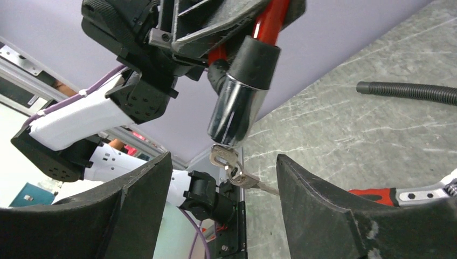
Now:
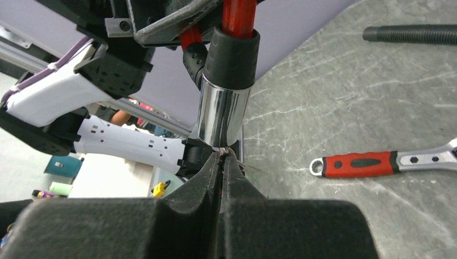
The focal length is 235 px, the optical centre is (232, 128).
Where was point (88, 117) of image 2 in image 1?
[101, 145]
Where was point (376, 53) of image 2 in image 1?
[369, 103]
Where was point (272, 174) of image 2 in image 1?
[275, 210]
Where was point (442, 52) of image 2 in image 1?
[424, 106]
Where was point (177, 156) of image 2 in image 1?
[183, 188]
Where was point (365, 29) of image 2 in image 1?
[358, 83]
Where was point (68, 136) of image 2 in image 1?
[81, 162]
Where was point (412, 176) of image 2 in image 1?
hidden
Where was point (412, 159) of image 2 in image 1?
[410, 196]
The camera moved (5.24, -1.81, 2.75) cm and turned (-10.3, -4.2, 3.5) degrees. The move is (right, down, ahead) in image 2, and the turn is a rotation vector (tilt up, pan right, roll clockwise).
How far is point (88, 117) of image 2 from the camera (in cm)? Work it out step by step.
Match in image 1: (101, 145)
Lens distortion: small
Without the rotation = (101, 145) rotated by (10.3, 4.2, -3.5) degrees = (123, 110)
Shift in x = 123 - 88 = 35 px
Pixels from centre = 123 - 232 = -109 px
Depth = (focal length * move right - pixels from centre * move ahead) / shift = (235 * 5.24 - (-109) * 2.75) / 35 = (1231.4 - (-299.75)) / 35 = 1531.15 / 35 = 43.7 cm
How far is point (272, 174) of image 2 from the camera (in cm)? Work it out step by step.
Match in image 1: (275, 210)
Lens distortion: small
Without the rotation = (275, 210) rotated by (10.3, 4.2, -3.5) degrees = (294, 163)
Shift in x = 294 - 272 = 22 px
Pixels from centre = 294 - 232 = 62 px
Depth = (focal length * move right - pixels from centre * move ahead) / shift = (235 * 5.24 - 62 * 2.75) / 22 = (1231.4 - 170.5) / 22 = 1060.9 / 22 = 48.2 cm
